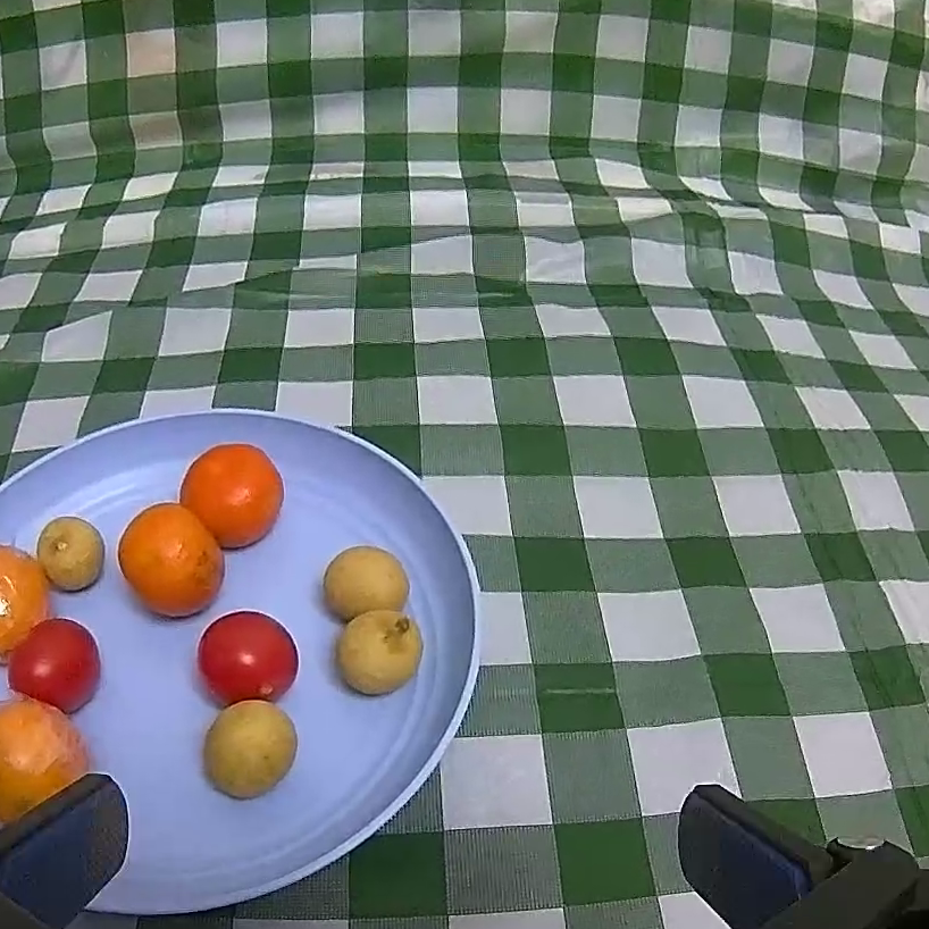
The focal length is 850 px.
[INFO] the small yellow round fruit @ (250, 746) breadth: 3.0 cm
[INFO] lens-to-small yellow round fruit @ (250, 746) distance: 23.7 cm
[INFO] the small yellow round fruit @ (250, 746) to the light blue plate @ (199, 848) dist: 3.6 cm
